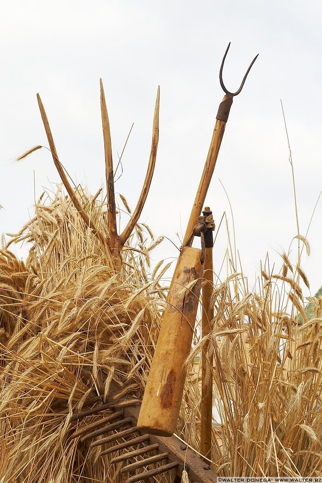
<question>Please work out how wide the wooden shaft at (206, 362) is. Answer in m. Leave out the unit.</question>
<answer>0.03</answer>
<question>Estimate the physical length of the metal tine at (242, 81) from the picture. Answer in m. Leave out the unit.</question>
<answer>0.14</answer>
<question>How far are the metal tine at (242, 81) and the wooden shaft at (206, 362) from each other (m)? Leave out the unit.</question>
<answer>0.75</answer>
